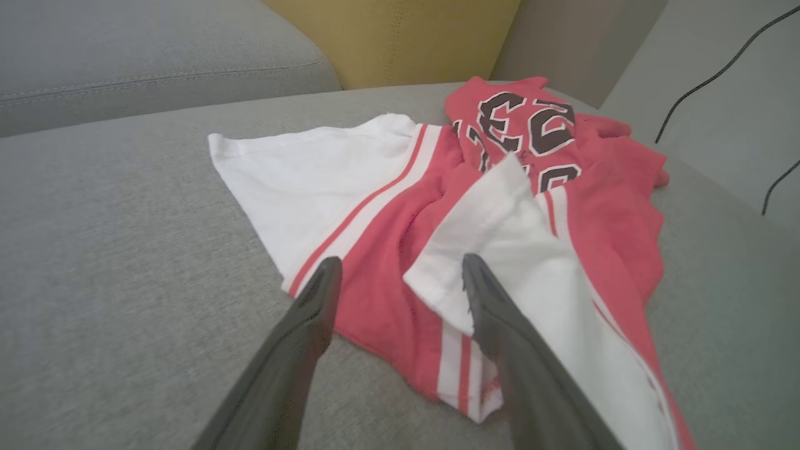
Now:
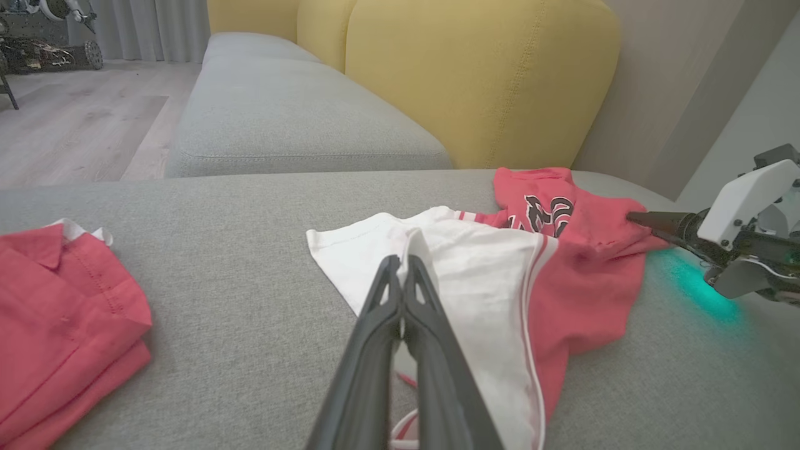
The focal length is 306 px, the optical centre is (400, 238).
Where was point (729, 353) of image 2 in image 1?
[734, 394]
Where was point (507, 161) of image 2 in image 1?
[411, 70]
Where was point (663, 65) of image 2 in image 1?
out of view
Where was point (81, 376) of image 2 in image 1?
out of view
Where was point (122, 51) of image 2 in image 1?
out of view
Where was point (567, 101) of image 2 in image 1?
out of view
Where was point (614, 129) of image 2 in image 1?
[541, 19]
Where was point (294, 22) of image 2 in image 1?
out of view
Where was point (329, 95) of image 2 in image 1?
out of view
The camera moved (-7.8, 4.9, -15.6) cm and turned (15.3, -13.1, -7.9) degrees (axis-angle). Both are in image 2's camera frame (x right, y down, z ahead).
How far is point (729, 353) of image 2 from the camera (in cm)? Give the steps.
In image 1: (734, 394)
Lens distortion: too large to triangulate
Estimated depth: about 23.7 cm
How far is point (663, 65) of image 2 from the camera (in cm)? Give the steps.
In image 1: out of view, so can't triangulate
Estimated depth: about 60.3 cm
